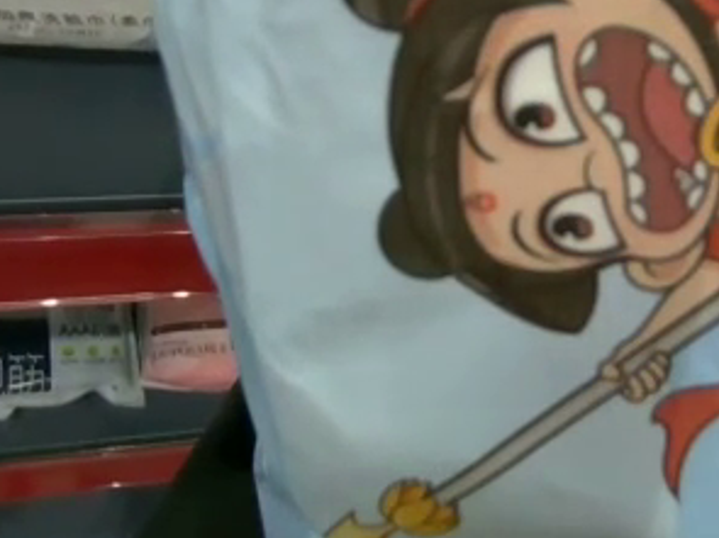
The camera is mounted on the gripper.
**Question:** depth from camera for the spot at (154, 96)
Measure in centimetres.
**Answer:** Around 35.0 centimetres.

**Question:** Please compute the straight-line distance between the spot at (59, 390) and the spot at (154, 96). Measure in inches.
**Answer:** Around 15.6 inches.

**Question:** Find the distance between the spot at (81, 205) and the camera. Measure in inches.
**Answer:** 12.9 inches from the camera.

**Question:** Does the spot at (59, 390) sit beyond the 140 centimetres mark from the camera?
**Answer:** No.

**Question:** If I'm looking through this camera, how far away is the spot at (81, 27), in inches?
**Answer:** Looks like 13.0 inches.

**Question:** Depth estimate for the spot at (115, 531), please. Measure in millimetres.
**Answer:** Around 1042 millimetres.

